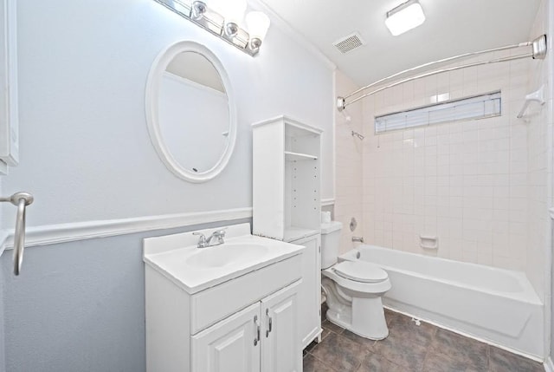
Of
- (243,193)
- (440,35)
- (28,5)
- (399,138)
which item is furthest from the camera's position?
(399,138)

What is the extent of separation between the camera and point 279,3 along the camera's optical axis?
1.62m

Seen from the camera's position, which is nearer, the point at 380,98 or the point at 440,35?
the point at 440,35

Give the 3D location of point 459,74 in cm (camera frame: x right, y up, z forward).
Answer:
(189, 116, 235)

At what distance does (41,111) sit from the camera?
85cm

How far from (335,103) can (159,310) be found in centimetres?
234

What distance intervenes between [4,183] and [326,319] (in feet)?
7.21

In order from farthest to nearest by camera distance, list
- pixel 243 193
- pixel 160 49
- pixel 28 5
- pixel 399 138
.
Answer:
pixel 399 138, pixel 243 193, pixel 160 49, pixel 28 5

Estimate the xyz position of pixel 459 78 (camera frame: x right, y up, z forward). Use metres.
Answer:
(1.89, 1.11, 2.35)

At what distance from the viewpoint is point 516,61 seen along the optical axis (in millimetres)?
2064

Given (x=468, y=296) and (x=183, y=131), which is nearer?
(x=183, y=131)

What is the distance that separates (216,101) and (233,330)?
47.8 inches

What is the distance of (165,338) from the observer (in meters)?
0.92

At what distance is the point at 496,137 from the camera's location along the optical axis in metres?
2.16

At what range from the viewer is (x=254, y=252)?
4.30 ft

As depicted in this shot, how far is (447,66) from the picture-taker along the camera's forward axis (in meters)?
2.41

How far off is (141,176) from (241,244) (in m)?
0.64

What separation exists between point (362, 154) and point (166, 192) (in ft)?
8.31

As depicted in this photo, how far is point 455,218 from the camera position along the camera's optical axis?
7.75 ft

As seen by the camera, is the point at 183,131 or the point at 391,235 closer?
the point at 183,131

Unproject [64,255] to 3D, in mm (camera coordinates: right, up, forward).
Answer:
(-836, -273, 890)

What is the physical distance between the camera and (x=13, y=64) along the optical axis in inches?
23.6

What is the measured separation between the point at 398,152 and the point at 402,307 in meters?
1.68
